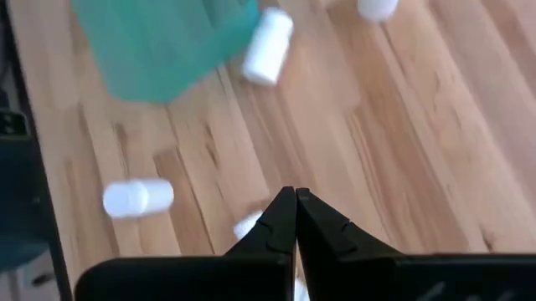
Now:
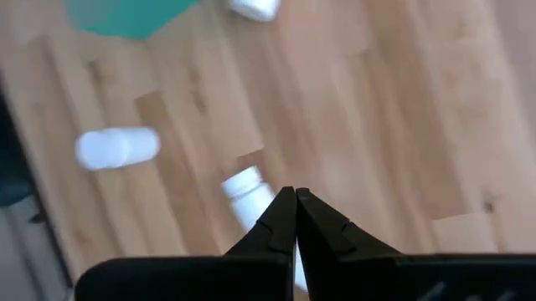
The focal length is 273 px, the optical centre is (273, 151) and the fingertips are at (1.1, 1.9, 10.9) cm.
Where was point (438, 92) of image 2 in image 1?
[425, 140]
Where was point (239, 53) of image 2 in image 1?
[247, 114]
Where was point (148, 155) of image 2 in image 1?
[164, 204]
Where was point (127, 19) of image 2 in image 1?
[154, 88]
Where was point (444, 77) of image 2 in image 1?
[429, 127]
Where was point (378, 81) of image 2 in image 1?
[371, 133]
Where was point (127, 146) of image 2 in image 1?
[146, 196]
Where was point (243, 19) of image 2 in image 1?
[251, 85]
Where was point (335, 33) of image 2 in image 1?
[331, 93]
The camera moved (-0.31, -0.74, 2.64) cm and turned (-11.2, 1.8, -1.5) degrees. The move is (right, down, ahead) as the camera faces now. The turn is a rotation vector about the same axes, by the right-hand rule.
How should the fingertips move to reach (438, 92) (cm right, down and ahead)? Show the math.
Match in image 1: (425, 140)
Lens distortion: small
Corrected for the turn = (425, 140) rotated by (11.2, -1.8, 1.5) degrees = (419, 90)
Shift in x = 419 - 438 = -19 px
Pixels from centre = 419 - 273 = 146 px
Depth = (focal length * move right - pixels from centre * move ahead) / shift = (273 * (-0.31) - 146 * 2.64) / (-19) = (-84.63 - 385.44) / (-19) = -470.07 / (-19) = 24.7 cm
Right of the camera ~ 15.1 cm
Down from the camera ~ -5.4 cm
Offset = (right, down, depth) - fingertips = (15.1, -5.4, 24.7) - (1.1, 1.9, 10.9) = (14.0, -7.3, 13.8) cm
Would closing now pinch that exact spot? no
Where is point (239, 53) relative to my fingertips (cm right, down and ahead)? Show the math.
Match in image 1: (247, 114)
Lens distortion: small
Corrected for the turn = (247, 114) rotated by (11.2, -1.8, 1.5) degrees = (239, 56)
Shift in y = 56 - 53 = 3 px, too small to triangulate
Estimated depth ~ 28.0 cm
Right of the camera = (x - centre x) * depth / focal length = (239 - 273) * 28.0 / 273 = -3.5 cm
Down from the camera = (y - centre y) * depth / focal length = (53 - 151) * 28.0 / 273 = -10.1 cm
Offset = (right, down, depth) - fingertips = (-3.5, -10.1, 28.0) - (1.1, 1.9, 10.9) = (-4.6, -12.0, 17.1) cm
Would closing now pinch that exact spot? no
